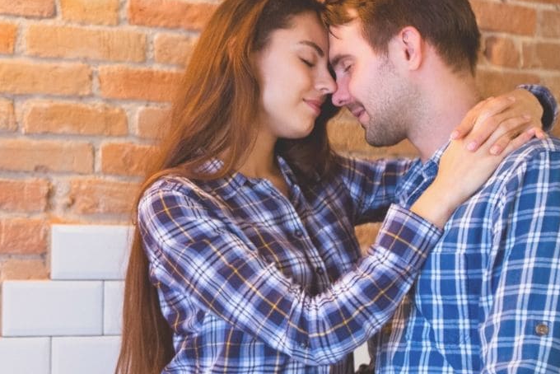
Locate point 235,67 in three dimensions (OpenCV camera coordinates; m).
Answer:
(-0.08, -0.21, 2.18)

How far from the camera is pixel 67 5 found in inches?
105

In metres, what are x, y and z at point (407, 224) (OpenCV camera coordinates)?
(0.18, 0.05, 1.82)

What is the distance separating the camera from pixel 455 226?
1.80 meters

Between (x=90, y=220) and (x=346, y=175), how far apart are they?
626mm

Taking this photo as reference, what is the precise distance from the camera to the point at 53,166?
2.66 metres

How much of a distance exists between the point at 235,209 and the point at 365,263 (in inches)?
14.7

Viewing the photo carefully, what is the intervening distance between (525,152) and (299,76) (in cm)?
57

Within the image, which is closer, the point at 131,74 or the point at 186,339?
the point at 186,339

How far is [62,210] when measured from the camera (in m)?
2.67

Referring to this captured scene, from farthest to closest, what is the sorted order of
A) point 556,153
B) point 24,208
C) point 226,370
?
point 24,208 > point 226,370 > point 556,153

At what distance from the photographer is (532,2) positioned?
3307 mm

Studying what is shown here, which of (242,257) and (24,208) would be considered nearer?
(242,257)

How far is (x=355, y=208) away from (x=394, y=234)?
59 centimetres

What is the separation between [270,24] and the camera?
2205mm

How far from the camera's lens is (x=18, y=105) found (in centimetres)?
261

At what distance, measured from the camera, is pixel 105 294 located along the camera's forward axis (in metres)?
2.70

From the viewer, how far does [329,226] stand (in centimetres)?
230

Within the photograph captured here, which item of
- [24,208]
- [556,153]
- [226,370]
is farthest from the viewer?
[24,208]

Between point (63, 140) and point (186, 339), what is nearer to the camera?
point (186, 339)

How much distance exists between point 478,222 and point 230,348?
49 centimetres

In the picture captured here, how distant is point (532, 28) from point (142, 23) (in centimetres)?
110

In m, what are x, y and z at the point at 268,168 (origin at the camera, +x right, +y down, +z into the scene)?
(-0.02, -0.03, 2.28)
